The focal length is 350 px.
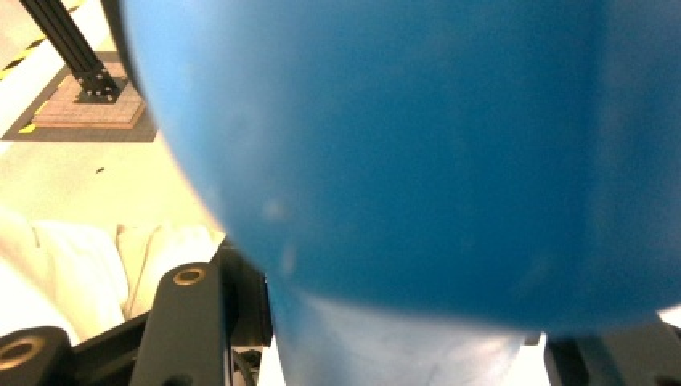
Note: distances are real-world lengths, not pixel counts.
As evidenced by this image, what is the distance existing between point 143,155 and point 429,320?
1154mm

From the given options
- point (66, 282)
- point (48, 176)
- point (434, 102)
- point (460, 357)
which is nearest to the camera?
point (434, 102)

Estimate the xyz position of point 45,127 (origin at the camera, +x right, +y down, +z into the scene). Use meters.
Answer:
(-0.907, -0.199, 1.067)

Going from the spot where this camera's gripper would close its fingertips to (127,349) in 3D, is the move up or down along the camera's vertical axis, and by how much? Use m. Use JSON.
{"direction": "down", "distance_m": 0.027}

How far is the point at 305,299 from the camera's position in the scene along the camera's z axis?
6.9 centimetres

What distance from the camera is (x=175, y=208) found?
0.933 m

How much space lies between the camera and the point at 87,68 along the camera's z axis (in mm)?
1074

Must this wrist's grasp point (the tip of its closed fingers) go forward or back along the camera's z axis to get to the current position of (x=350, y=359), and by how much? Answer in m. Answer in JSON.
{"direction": "back", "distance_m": 0.037}

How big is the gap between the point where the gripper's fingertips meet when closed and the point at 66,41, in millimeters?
1283

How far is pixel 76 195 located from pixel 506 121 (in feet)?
3.792

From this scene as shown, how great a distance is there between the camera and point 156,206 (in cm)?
93.4

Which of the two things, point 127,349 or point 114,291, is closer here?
point 127,349

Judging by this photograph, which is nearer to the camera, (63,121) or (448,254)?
(448,254)

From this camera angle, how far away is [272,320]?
0.085 meters

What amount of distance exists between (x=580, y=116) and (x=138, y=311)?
430 mm

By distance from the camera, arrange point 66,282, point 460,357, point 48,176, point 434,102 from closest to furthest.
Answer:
point 434,102 → point 460,357 → point 66,282 → point 48,176

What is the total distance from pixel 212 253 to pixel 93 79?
101.6cm

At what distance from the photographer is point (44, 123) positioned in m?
1.061

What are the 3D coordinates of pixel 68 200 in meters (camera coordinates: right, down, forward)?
(-0.726, 0.021, 0.926)

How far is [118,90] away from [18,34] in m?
0.506

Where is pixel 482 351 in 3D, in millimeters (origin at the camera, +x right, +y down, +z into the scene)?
(29, 33, 71)

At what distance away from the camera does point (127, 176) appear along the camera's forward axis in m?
0.987

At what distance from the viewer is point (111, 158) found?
102.3cm

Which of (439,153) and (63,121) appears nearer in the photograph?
(439,153)

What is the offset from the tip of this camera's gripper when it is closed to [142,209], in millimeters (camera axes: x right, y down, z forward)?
(-534, 40, 810)

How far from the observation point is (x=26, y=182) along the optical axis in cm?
96.0

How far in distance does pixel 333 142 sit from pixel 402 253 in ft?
0.069
